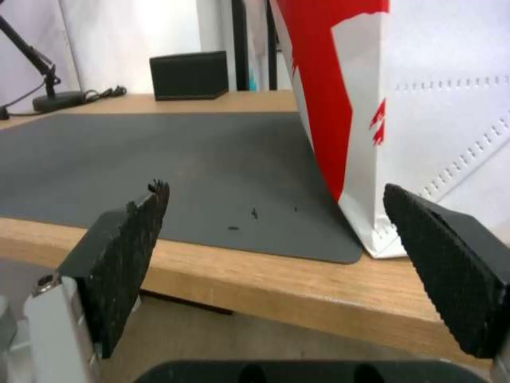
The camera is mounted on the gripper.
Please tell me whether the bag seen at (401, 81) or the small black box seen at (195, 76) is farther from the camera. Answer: I'd go with the small black box.
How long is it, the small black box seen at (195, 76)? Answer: close to 9.0 inches
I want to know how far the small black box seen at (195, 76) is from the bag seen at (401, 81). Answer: 25.7 inches
